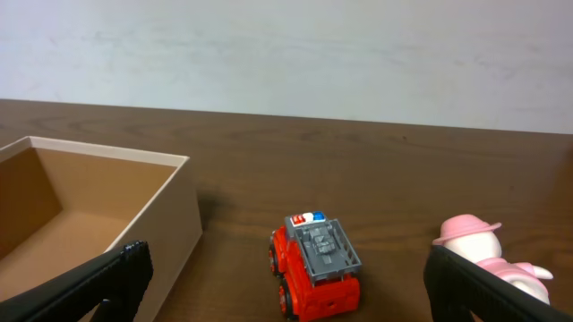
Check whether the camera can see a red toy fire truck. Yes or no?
yes
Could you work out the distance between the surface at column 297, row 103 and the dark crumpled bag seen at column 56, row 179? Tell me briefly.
This photo doesn't show any dark crumpled bag.
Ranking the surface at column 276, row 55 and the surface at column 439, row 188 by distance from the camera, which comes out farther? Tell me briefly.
It's the surface at column 276, row 55.
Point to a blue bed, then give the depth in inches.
I can't spot any blue bed.
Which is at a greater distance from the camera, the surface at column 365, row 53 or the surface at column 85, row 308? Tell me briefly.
Probably the surface at column 365, row 53.
